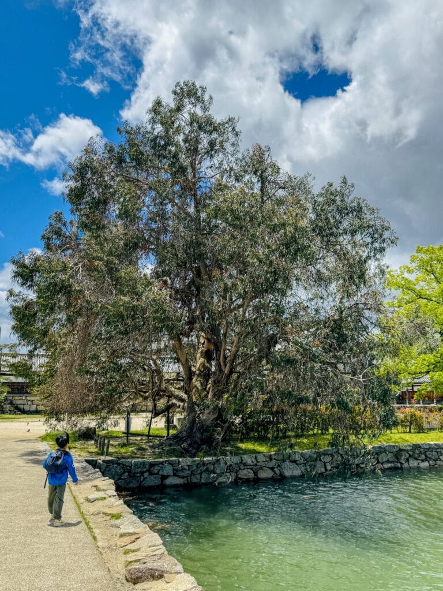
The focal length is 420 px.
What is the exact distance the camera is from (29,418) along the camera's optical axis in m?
25.5

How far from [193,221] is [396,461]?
13157 millimetres

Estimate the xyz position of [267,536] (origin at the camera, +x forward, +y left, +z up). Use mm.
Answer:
(8852, -977, -5066)

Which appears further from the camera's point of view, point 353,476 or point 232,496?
point 353,476

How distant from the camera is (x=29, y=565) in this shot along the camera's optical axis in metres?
4.48

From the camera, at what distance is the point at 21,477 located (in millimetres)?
9227

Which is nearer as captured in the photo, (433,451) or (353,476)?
(353,476)

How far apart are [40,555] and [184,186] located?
1252 centimetres

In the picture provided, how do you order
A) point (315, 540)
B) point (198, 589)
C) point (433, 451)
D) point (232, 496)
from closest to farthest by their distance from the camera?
point (198, 589)
point (315, 540)
point (232, 496)
point (433, 451)

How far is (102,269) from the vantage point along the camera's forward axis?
1280 centimetres

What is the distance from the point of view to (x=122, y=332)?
41.2ft

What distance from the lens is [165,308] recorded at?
1200 centimetres

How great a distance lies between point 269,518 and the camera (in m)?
10.2

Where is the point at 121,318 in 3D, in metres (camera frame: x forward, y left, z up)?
(11.98, 2.85, -0.67)

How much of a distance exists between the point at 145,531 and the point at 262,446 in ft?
37.5

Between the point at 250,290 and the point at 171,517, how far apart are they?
20.4 feet

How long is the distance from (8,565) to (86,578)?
0.91 m

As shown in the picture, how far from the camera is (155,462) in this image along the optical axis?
13422 mm

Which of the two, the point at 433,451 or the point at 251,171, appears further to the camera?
the point at 433,451

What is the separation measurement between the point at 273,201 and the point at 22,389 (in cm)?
2305

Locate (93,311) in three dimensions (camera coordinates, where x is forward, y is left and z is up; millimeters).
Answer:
(12711, 3860, -497)

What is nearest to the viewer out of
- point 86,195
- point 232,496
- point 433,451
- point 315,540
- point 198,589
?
point 198,589

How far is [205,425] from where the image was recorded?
1522cm
